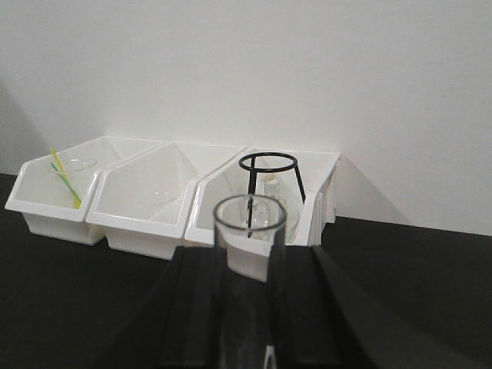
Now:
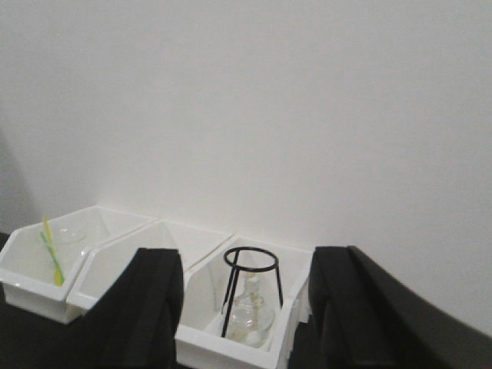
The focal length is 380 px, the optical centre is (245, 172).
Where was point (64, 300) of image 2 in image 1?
[84, 221]
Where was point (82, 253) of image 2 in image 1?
[94, 175]
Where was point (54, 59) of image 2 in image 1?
out of view
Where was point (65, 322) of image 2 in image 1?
[91, 243]
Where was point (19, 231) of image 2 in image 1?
[29, 163]
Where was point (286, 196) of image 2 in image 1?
[299, 96]
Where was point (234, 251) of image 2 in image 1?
[249, 158]
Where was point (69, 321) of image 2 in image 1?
[94, 242]
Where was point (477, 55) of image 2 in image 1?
out of view
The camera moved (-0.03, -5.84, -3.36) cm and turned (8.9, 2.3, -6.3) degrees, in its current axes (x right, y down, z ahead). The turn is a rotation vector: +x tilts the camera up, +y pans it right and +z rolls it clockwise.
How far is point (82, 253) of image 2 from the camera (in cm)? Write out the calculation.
In image 1: (94, 175)
Lens distortion: small
Corrected for the turn = (94, 175) rotated by (-8.9, -2.3, 6.3) degrees = (72, 217)
Disparity in y = 217 - 253 = -36 px
Pixels from centre = 217 - 172 = 45 px
Depth = (focal length × move down - pixels from centre × move ahead) / disparity = (380 × (-5.84) - 45 × (-3.36)) / (-36) = (-2219.2 - (-151.2)) / (-36) = -2068 / (-36) = 57.4 cm
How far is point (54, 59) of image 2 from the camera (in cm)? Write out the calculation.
In image 1: out of view, so can't triangulate
Estimated depth ≈ 78.6 cm
